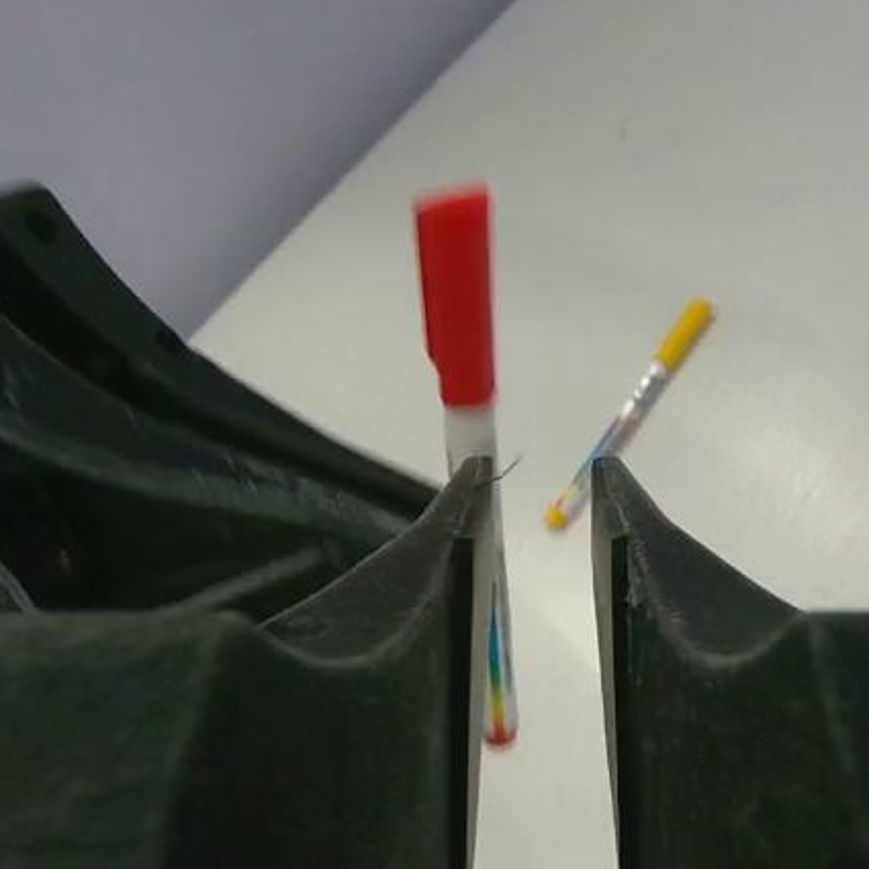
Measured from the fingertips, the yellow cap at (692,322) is 0.286 meters away.
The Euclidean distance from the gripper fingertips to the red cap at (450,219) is 0.049 meters.
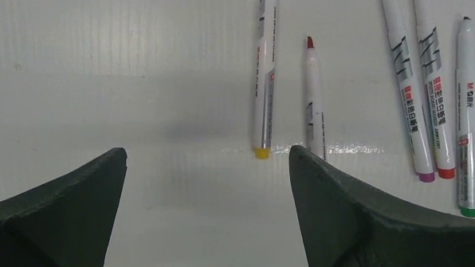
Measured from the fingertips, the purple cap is 0.146 meters away.
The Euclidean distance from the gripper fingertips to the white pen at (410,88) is 0.128 meters.
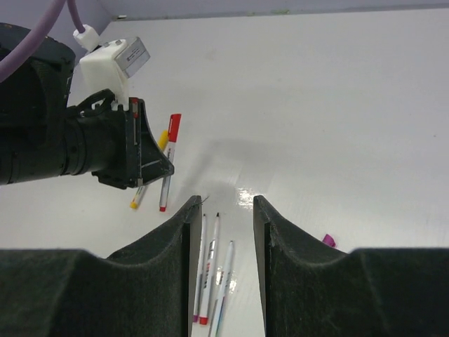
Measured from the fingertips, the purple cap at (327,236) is 0.207 meters away.
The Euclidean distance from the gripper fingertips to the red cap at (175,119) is 0.265 meters.
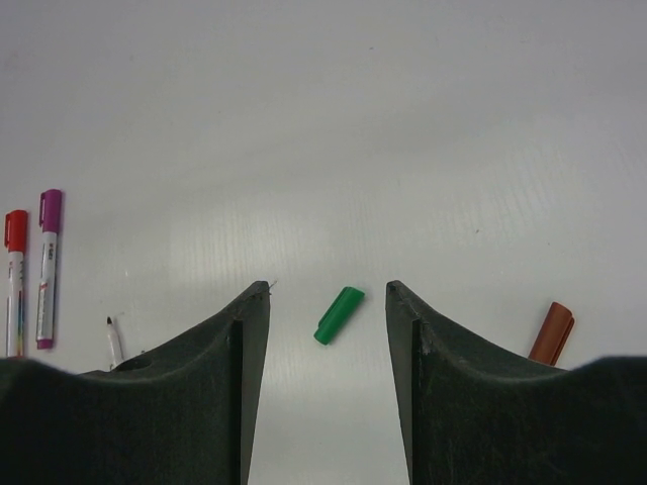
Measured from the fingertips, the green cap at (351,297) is 0.104 meters away.
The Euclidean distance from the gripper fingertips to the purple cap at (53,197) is 0.324 meters.
